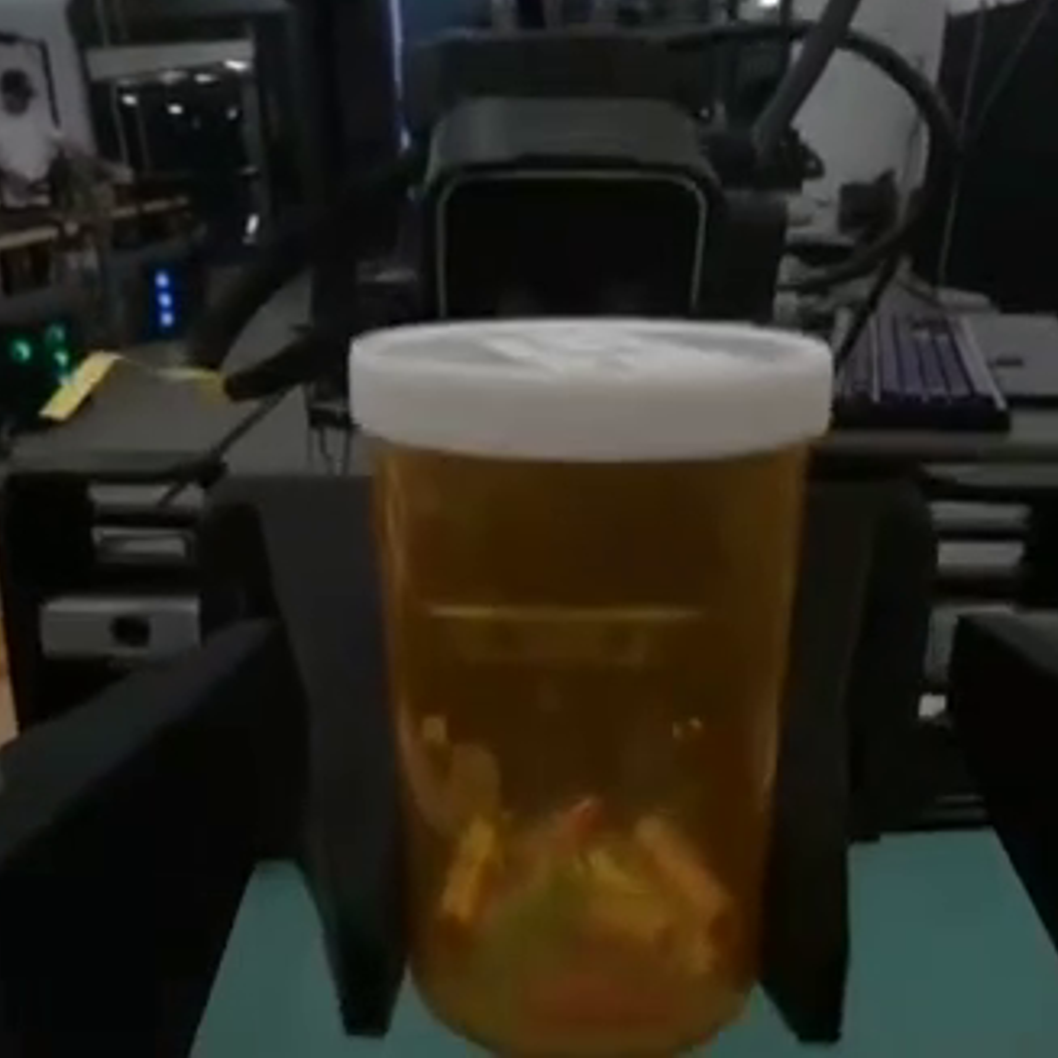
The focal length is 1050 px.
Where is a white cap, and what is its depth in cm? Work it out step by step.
Position in the image: (587, 393)
Opposite edges: (351, 391), (829, 391)
Apparent span = 829 - 351 = 478 px
True span ≈ 4.0 cm
Depth = focal length × true span / apparent span = 1050 × 4.0 / 478 = 8.8 cm
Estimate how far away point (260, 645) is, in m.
0.100
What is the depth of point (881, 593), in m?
0.152
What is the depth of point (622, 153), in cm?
16.8
